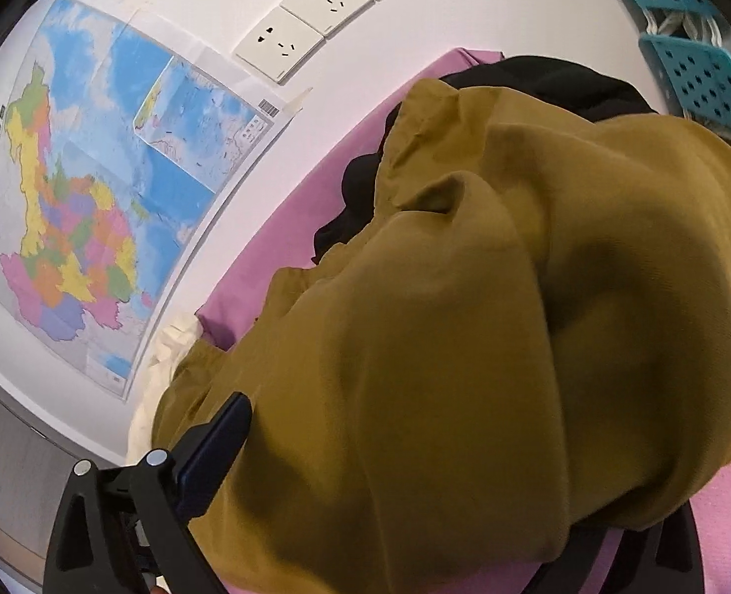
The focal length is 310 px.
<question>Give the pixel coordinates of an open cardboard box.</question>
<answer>Not in the image</answer>
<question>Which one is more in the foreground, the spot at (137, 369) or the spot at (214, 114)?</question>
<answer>spot at (214, 114)</answer>
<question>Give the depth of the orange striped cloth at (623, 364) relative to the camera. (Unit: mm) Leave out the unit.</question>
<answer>No orange striped cloth in view</answer>
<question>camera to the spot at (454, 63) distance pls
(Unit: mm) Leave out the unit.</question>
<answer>280</answer>
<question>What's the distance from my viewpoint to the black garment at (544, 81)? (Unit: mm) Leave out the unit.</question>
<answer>142</answer>
